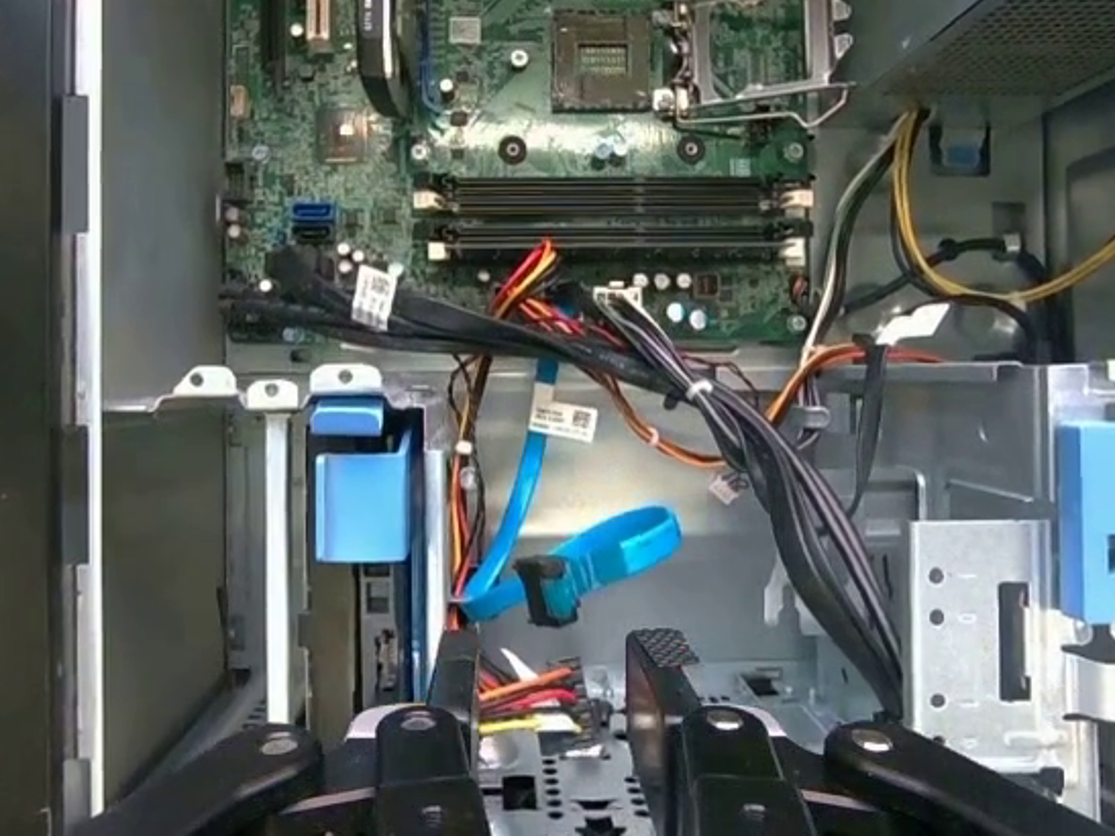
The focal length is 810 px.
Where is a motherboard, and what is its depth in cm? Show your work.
Pixel: (461, 45)
Edge pixels: (229, 101), (808, 101)
Span in pixels = 808 - 229 = 579 px
Actual span ~ 23.8 cm
Distance from the camera = focal length * actual span / span in pixels = 810 * 23.8 / 579 = 33.3 cm
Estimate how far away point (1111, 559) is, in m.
0.185
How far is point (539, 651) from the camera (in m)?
0.354
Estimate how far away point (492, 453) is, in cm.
35.2
